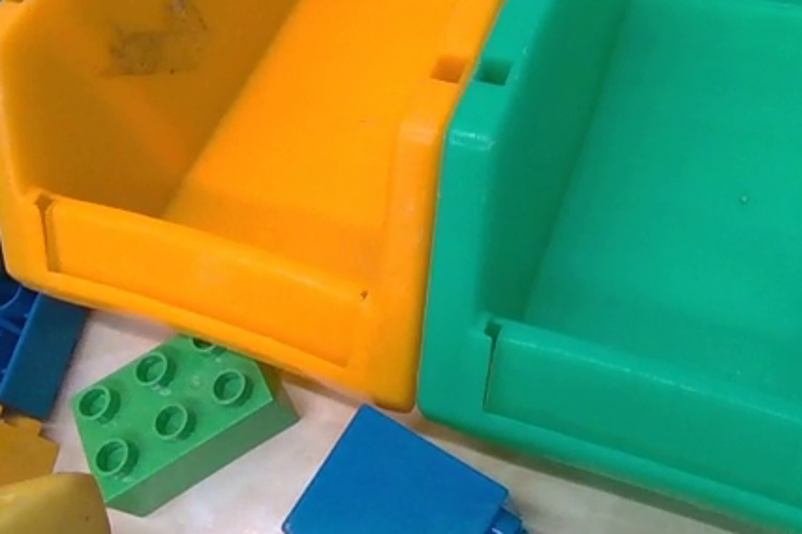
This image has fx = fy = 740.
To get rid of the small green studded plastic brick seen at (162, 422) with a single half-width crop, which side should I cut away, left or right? left
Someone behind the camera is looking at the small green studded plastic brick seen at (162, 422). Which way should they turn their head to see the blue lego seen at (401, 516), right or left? right
